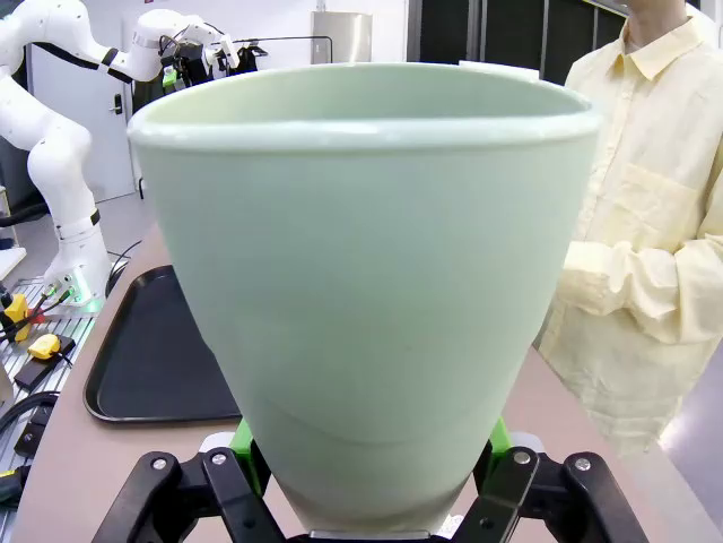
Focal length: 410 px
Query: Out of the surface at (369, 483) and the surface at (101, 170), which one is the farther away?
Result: the surface at (101, 170)
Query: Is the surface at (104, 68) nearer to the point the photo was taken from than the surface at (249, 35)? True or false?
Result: true
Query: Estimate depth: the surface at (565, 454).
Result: 34.0 cm
